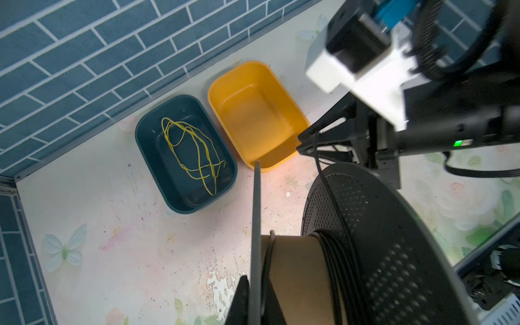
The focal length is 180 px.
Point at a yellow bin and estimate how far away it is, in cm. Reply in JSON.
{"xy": [262, 119], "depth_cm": 47.0}
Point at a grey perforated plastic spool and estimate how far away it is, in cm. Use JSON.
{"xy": [414, 290], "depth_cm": 6.9}
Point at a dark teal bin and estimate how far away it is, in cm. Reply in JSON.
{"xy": [187, 197], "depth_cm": 43.4}
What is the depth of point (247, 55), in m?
0.520
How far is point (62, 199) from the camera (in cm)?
45.5
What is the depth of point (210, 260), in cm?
40.7
